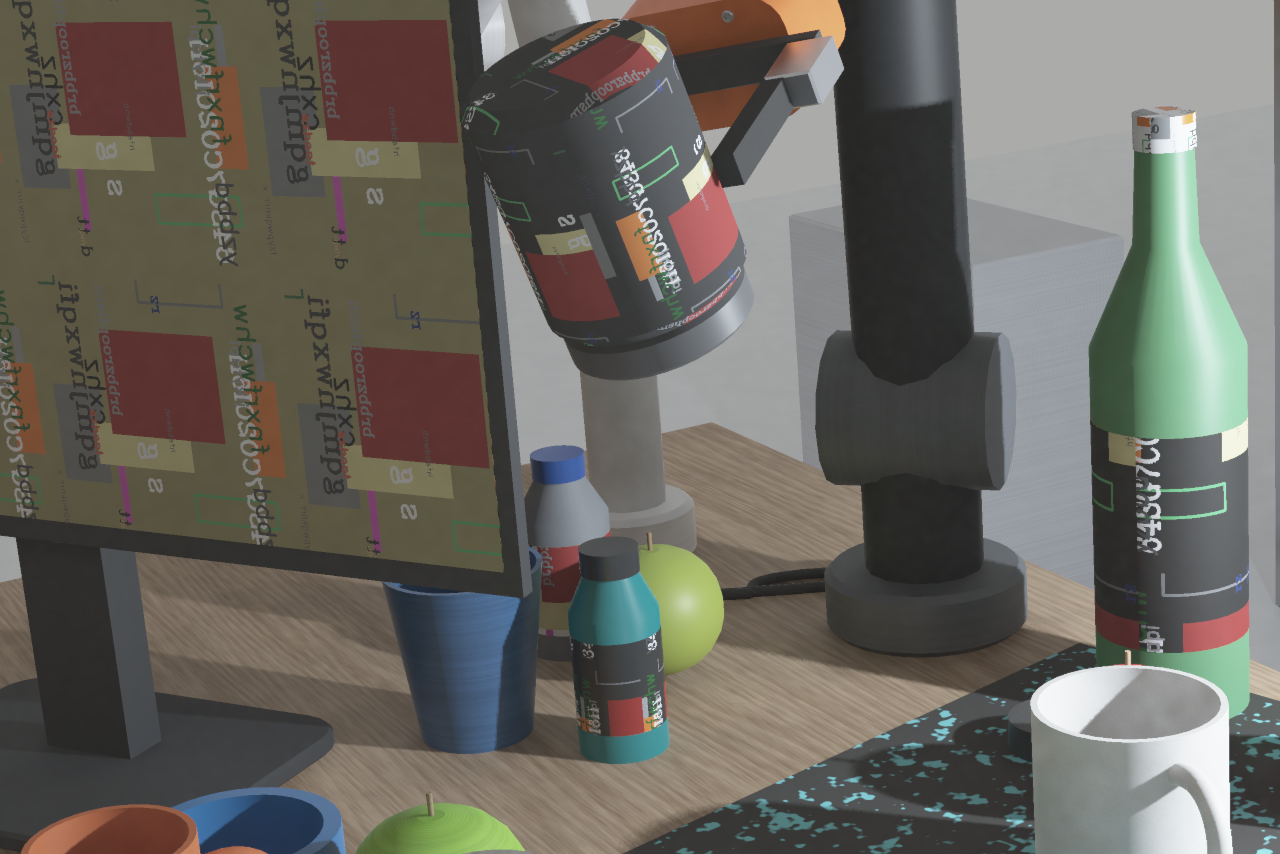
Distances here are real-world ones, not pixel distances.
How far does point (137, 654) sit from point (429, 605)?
157 millimetres

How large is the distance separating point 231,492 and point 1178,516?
45.3 centimetres

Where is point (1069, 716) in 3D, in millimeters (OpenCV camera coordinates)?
(189, 127, 1101)

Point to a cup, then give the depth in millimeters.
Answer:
(469, 662), 1252 millimeters

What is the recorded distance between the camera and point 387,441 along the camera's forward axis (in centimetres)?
112.5

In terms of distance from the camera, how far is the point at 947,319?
1318 mm

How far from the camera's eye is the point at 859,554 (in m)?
1.414

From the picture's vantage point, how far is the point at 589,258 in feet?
2.881

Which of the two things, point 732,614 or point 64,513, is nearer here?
point 64,513

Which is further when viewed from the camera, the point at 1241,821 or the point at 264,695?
the point at 264,695

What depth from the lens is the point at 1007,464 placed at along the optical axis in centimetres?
137.1

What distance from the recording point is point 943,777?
3.951ft

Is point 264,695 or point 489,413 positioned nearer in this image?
point 489,413

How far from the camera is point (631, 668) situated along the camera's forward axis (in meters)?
1.235

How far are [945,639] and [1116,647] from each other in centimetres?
12.4

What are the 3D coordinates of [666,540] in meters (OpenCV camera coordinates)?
(0.016, 0.069, 1.511)

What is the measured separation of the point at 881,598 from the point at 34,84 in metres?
0.517

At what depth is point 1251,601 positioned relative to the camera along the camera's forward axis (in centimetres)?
341.1
